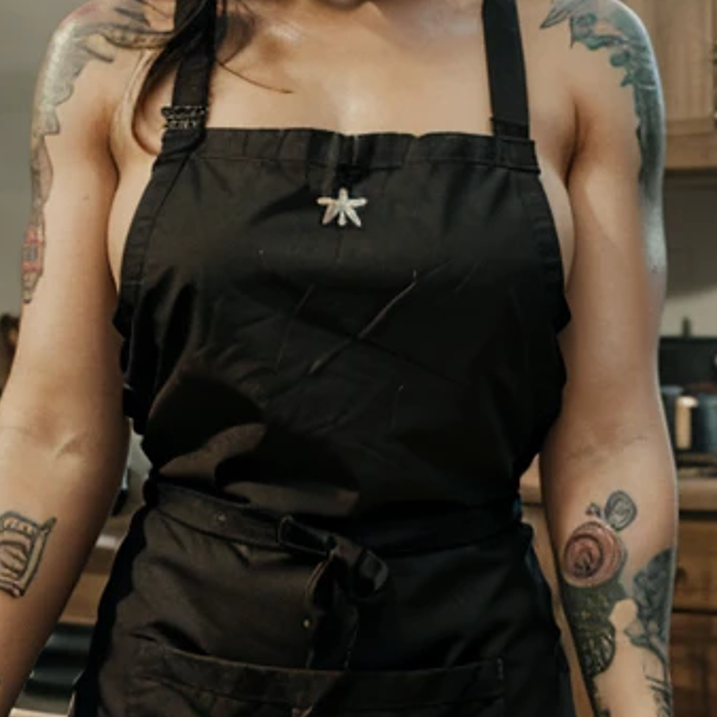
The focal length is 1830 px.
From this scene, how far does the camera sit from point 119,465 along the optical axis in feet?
4.71

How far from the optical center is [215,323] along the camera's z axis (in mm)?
1377

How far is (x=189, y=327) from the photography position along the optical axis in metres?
1.39

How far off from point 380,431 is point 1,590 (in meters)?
0.30

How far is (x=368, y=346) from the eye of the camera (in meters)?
1.36

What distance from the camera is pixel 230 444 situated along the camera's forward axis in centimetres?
138

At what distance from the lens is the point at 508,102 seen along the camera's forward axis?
142 centimetres

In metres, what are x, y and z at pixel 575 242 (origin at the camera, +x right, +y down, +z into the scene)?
(0.17, -0.09, 1.42)

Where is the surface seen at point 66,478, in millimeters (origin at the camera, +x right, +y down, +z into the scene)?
(-220, 90, 1378)

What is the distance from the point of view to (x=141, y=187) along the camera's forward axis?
142 centimetres

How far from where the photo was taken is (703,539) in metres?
3.28

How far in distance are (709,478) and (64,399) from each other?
223 centimetres

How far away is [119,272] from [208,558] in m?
0.23

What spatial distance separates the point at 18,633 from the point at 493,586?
0.35 meters

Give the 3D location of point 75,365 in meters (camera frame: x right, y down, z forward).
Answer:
(-0.22, 0.01, 1.40)

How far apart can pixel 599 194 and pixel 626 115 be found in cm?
7

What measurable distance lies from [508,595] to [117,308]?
1.21 feet

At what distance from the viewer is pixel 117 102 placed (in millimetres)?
1445
